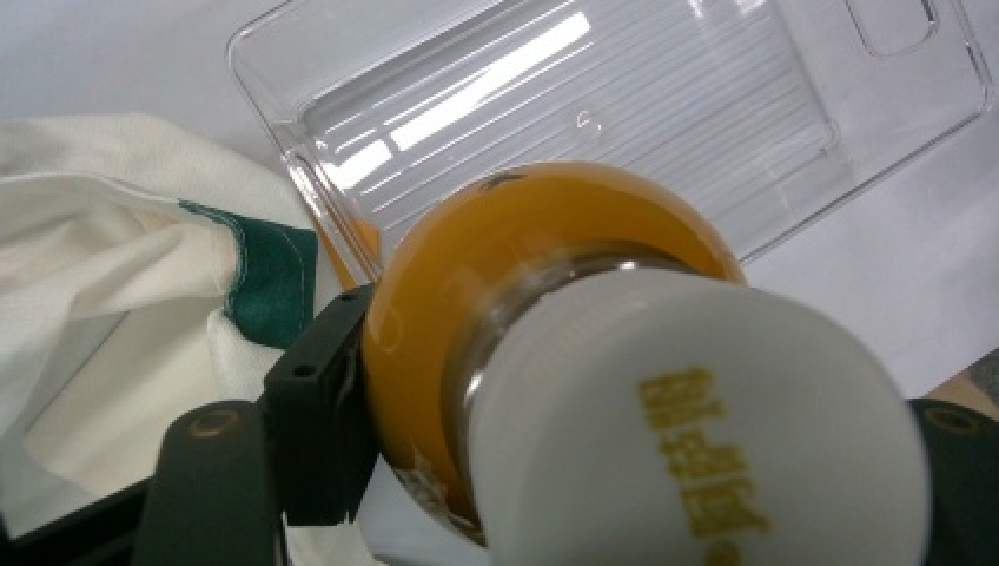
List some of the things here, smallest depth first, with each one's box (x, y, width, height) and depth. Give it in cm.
1. white cloth bag: [0, 116, 375, 448], 18.2 cm
2. clear plastic tray: [229, 0, 763, 285], 27.0 cm

